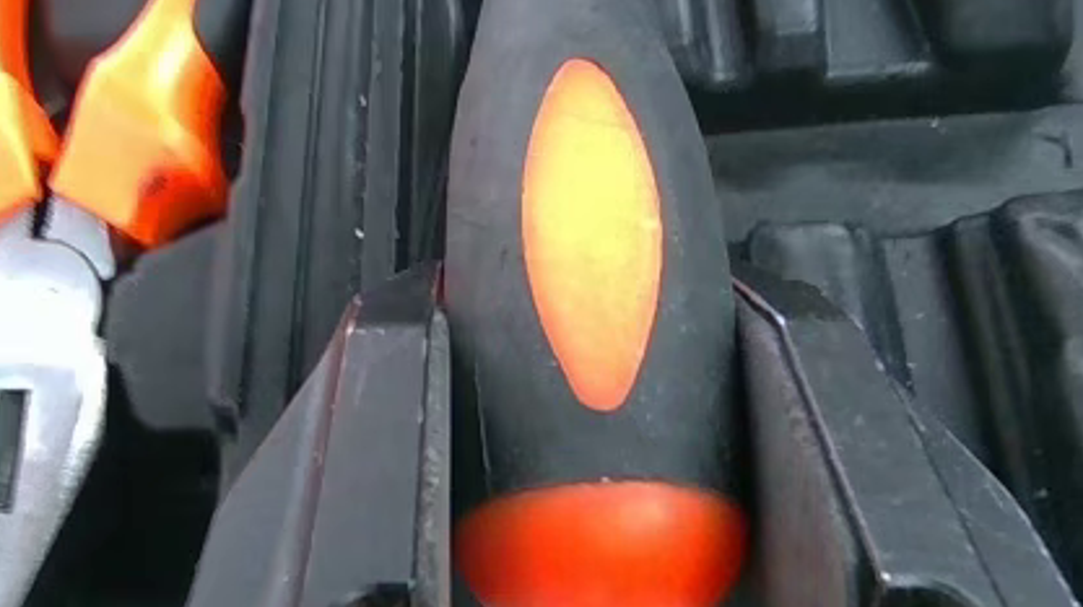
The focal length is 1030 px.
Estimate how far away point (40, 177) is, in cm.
12.6
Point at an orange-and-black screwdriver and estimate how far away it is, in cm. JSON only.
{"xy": [585, 250], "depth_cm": 8.0}
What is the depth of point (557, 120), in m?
0.086
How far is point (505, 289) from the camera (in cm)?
8.1
